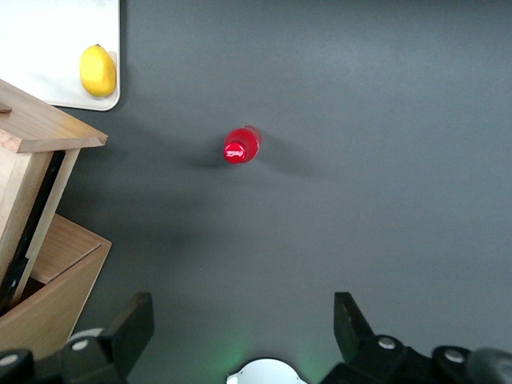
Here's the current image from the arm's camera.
Q1. The red bottle: still ahead of the fingertips after they advance 530mm in the direction they face?
A1. no

Q2. Estimate the vertical offset, in the gripper frame, from the end-effector axis to the red bottle. Answer in mm. Number only. Count down as positive.
A2. -79

